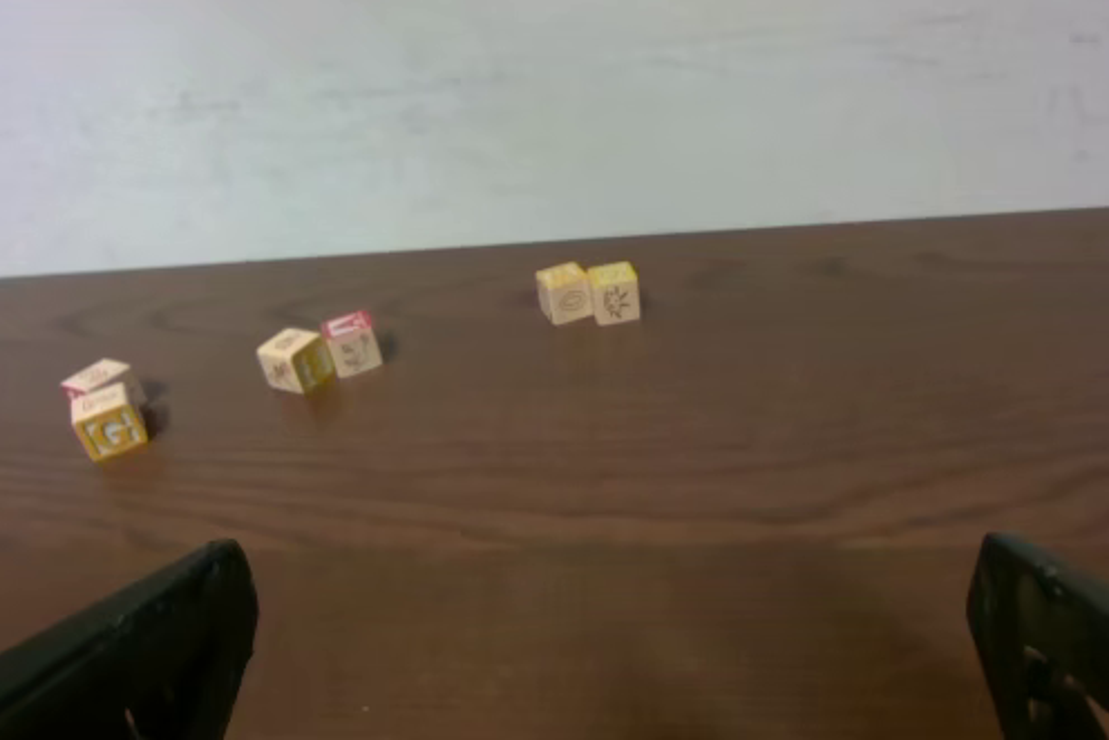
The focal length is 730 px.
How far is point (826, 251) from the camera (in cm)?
54.5
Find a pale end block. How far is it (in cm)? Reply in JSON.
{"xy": [611, 278], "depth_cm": 47.9}
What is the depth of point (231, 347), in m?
0.52
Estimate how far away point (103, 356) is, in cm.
53.7
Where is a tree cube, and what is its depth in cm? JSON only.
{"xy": [298, 367], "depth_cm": 44.6}
